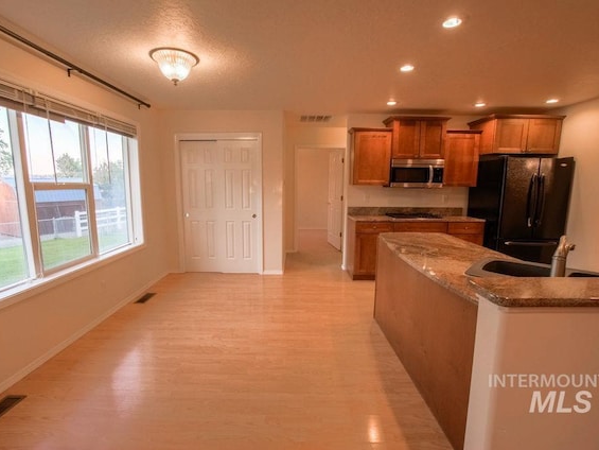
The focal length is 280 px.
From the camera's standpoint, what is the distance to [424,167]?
4134 mm

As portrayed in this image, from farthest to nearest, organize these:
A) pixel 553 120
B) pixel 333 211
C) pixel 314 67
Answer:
pixel 333 211 > pixel 553 120 > pixel 314 67

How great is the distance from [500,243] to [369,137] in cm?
234

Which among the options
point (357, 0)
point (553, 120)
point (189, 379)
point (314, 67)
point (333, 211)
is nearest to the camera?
point (357, 0)

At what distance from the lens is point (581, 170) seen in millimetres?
3678

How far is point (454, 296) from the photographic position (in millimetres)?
1488

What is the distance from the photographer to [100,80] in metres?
2.81

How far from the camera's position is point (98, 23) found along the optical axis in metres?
1.93

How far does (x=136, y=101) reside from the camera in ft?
11.4

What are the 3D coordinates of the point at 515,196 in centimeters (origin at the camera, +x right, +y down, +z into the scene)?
(290, -38, 373)

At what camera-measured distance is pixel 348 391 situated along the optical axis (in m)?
1.94

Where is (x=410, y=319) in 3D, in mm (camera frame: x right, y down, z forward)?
(819, 698, 2056)

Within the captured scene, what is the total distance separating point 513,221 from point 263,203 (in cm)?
351

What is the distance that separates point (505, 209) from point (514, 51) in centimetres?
220

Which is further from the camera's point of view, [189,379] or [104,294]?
[104,294]

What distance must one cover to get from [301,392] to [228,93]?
3.19m

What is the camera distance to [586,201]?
359 centimetres

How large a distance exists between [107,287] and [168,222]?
154 cm

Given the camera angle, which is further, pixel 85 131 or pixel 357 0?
pixel 85 131

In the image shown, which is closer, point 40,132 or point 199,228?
point 40,132

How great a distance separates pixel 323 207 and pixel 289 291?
5.15 m

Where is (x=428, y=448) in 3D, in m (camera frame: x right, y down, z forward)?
(0.70, 1.21, 1.51)

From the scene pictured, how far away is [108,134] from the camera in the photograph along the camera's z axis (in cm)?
321
